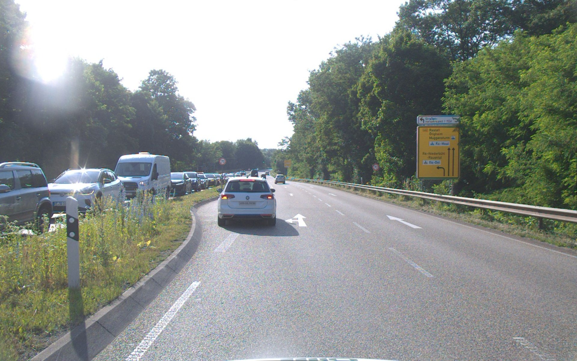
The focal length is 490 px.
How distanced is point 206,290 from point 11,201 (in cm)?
573

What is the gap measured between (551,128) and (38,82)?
37536mm

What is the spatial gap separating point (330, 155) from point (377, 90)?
105 feet

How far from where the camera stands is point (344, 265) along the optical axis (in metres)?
8.26

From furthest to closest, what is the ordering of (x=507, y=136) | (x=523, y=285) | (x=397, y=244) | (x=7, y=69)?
(x=7, y=69)
(x=507, y=136)
(x=397, y=244)
(x=523, y=285)

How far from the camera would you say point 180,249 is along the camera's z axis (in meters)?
8.82

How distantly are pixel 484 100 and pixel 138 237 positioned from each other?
21.8m

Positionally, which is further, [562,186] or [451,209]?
[451,209]

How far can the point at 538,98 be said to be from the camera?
15.7 meters

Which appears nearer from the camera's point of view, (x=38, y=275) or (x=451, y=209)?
(x=38, y=275)

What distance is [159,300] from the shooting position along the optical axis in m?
6.03

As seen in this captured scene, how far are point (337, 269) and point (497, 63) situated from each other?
25004mm

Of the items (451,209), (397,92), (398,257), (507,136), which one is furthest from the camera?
(397,92)

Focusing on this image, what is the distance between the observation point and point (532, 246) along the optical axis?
11021 millimetres

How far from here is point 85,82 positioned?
47.1 m

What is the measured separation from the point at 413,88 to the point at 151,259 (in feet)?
112

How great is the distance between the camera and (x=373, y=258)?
29.7 ft

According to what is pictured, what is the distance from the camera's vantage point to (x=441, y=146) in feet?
94.3

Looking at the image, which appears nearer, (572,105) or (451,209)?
(572,105)

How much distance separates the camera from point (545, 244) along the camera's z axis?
454 inches

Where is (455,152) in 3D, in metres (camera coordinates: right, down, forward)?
(9.60, -1.45, 28.72)

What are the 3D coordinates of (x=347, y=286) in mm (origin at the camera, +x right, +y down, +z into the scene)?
(758, 1441, 6738)

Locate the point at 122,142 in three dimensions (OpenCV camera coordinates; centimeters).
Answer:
(-2079, -407, 5893)
